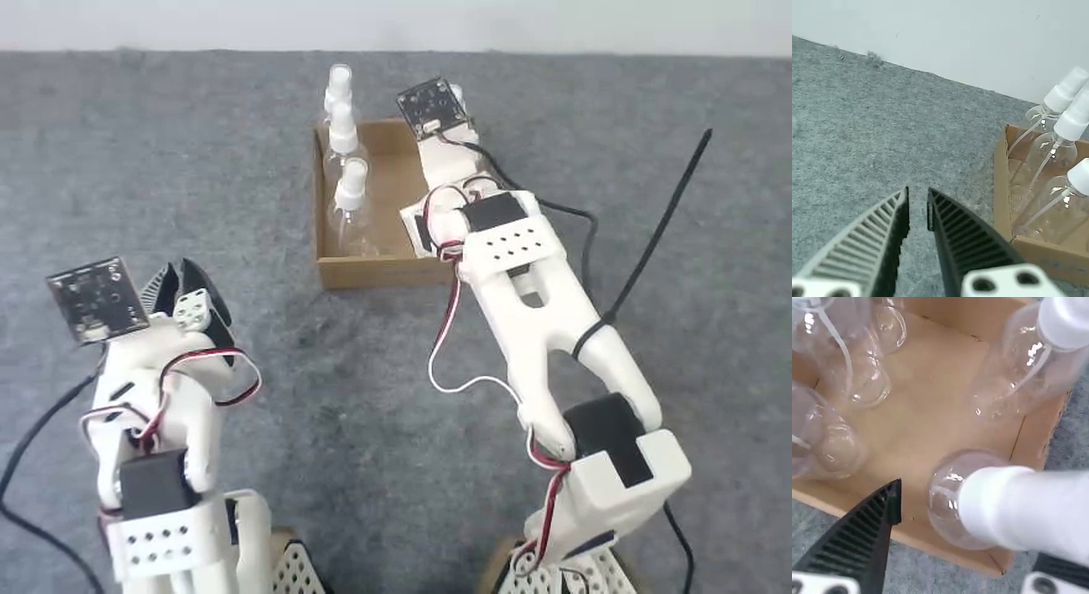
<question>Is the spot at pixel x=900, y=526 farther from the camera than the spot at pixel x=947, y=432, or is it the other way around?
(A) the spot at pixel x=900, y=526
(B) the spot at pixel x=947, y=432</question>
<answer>B</answer>
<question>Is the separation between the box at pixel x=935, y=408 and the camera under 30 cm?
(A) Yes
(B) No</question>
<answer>A</answer>
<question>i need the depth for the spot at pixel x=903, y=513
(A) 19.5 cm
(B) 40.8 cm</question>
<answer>A</answer>
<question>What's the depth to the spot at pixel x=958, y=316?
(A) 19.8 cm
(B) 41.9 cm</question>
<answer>A</answer>
